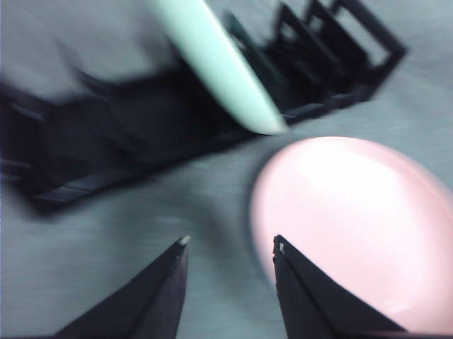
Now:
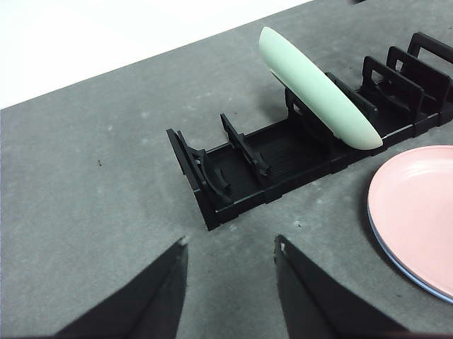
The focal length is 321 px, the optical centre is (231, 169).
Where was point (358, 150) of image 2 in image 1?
[253, 128]
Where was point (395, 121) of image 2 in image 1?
[299, 95]
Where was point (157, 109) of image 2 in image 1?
out of view
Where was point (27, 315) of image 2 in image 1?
out of view
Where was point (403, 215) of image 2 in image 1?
[288, 217]
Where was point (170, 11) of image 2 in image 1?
out of view
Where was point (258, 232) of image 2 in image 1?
[108, 229]
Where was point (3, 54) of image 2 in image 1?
out of view
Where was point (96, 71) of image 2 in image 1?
out of view
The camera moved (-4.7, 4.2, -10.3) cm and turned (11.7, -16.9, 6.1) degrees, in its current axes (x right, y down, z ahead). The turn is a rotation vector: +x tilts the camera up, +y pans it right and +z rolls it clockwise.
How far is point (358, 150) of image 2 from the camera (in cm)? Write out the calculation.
Match in image 1: (253, 128)
Lens distortion: small
With the camera's turn undone = (253, 128) rotated by (-11.7, 16.9, -6.1) degrees = (351, 186)
Parallax in y = 186 − 150 = 36 px
Pixels from centre = 186 − 169 = 17 px
Depth = (focal length × move down − pixels from centre × move ahead) / parallax = (321 × 4.2 − 17 × (-10.3)) / 36 = (1348.2 − (-175.1)) / 36 = 1523.3 / 36 = 42.3 cm
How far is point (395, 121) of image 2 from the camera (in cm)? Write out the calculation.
Match in image 1: (299, 95)
Lens distortion: small
With the camera's turn undone = (299, 95) rotated by (-11.7, 16.9, -6.1) degrees = (398, 145)
Parallax in y = 145 − 121 = 24 px
Pixels from centre = 145 − 169 = -24 px
Depth = (focal length × move down − pixels from centre × move ahead) / parallax = (321 × 4.2 − (-24) × (-10.3)) / 24 = (1348.2 − 247.2) / 24 = 1101 / 24 = 45.9 cm
